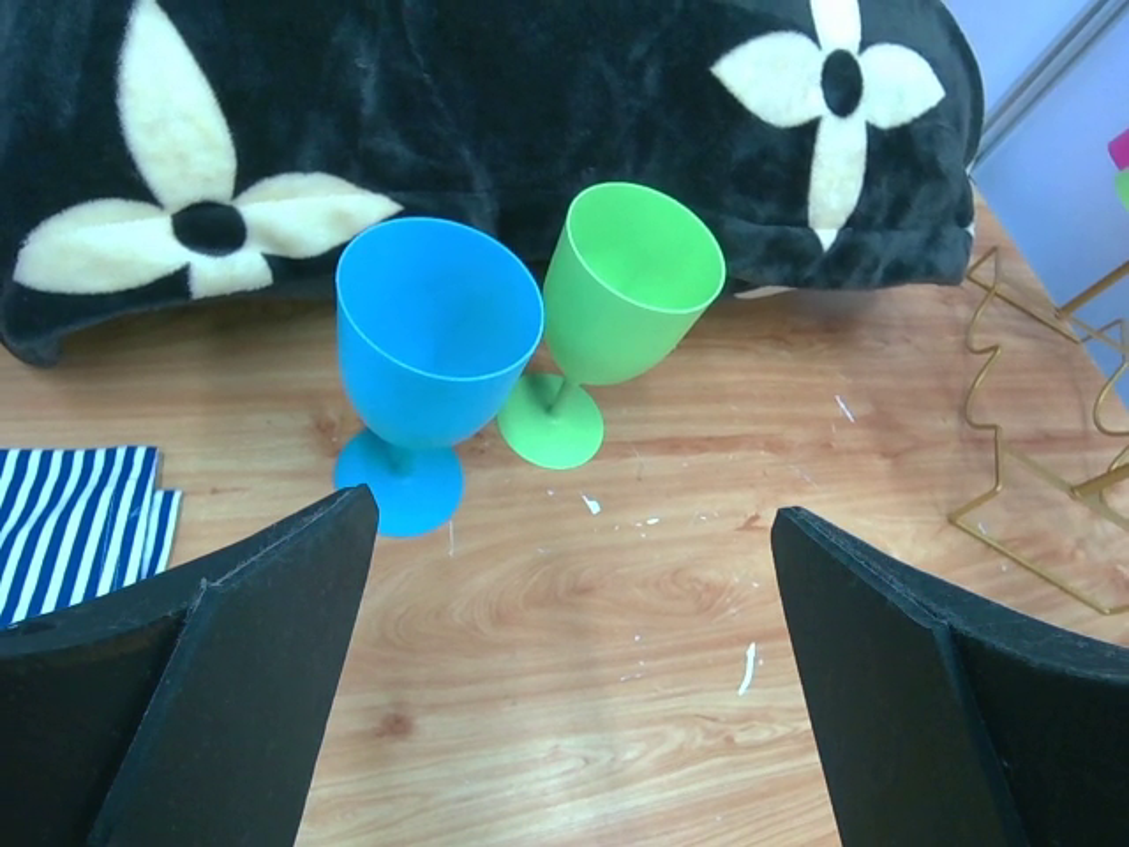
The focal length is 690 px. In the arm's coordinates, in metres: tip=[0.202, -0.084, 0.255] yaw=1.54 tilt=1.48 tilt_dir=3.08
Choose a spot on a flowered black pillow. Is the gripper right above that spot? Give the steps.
Flowered black pillow: pixel (198, 149)
Spot straight below the gripper: (421, 731)
Offset right in the image ≈ -0.148 m
Offset up in the image ≈ 0.199 m
Image right, in the arm's axes = (cos(yaw), sin(yaw)) = (cos(1.54), sin(1.54)) = (0.031, 1.000)
Image up, in the arm's axes = (-sin(yaw), cos(yaw)) = (-1.000, 0.031)
Move = offset right * image right + offset up * image up = -0.148 * (0.031, 1.000) + 0.199 * (-1.000, 0.031) = (-0.204, -0.142) m
New position = tip + move = (0.202, -0.084) + (-0.204, -0.142) = (-0.002, -0.226) m
Length of the move = sqrt((-0.204)^2 + (-0.142)^2) = 0.249 m
Lined up (within 0.02 m)? 0.249 >= 0.02, so no
